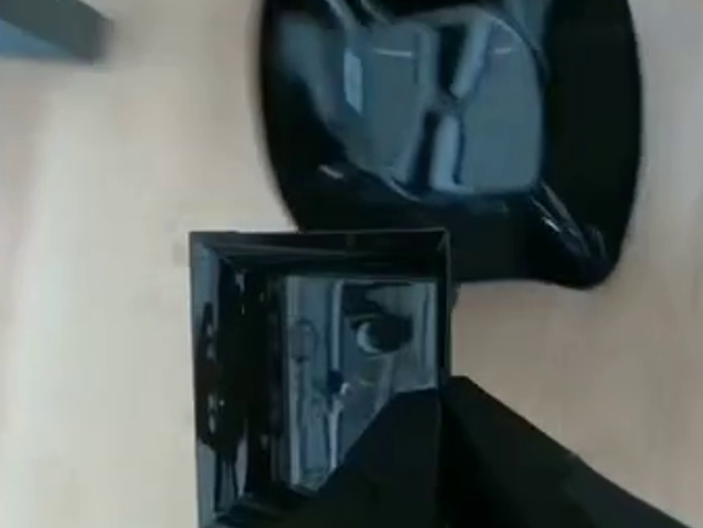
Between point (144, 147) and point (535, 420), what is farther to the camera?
point (144, 147)

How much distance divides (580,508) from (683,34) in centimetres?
13.5

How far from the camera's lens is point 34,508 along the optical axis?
0.210m

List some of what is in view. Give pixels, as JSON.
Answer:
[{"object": "wavy-edged plate", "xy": [455, 78]}]

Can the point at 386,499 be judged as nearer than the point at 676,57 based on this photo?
Yes

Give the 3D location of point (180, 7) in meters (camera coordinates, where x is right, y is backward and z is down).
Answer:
(-0.050, -0.201, -0.075)

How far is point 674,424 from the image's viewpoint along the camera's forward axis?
15.5cm

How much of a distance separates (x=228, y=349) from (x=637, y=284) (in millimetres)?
98

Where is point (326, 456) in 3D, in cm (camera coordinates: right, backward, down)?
(-0.4, -11.7, 3.3)

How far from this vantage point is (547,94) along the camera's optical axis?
0.158 m

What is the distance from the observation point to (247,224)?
191 mm

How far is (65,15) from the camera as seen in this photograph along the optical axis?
19.5 centimetres

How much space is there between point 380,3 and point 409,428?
0.113m

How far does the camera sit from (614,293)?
6.33 inches

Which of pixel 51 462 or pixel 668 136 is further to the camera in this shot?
pixel 51 462

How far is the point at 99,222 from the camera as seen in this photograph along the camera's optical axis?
206 millimetres

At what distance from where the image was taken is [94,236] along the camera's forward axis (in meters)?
0.207
